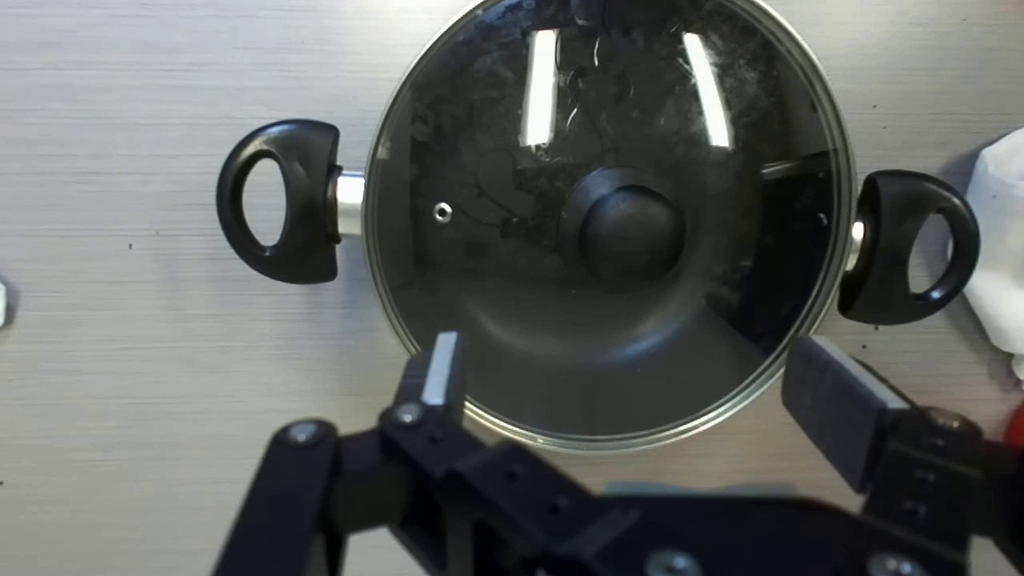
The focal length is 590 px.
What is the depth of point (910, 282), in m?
0.432
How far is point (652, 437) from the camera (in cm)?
31.6
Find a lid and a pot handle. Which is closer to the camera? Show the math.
Lid: pixel (610, 198), depth ≈ 24.5 cm
Pot handle: pixel (905, 194), depth ≈ 29.6 cm
Compare the depths: 24.5 < 29.6
Answer: lid
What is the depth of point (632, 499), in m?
0.097
